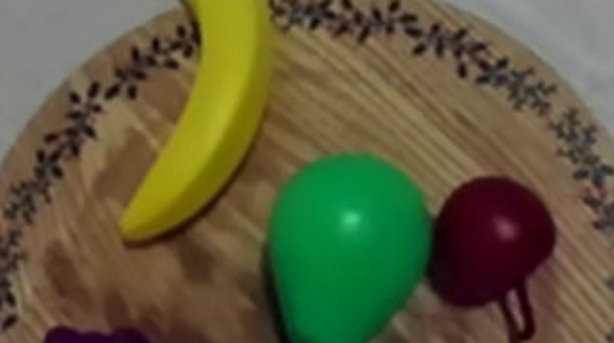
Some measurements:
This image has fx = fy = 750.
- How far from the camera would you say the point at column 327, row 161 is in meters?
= 0.296
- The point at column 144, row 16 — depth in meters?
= 0.405
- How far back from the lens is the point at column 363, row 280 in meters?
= 0.280
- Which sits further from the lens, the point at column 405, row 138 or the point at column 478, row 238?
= point at column 405, row 138
